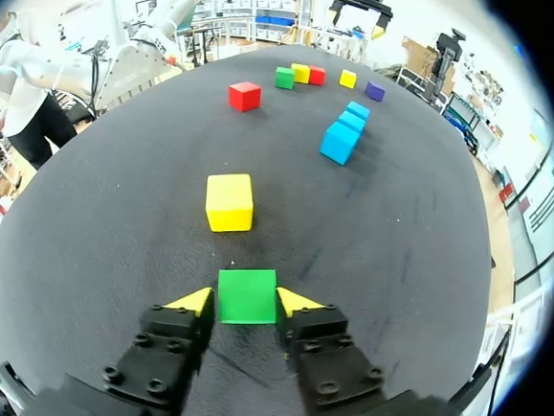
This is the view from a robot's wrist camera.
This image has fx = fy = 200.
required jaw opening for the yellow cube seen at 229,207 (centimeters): 3.0
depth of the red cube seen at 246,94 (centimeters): 21.6
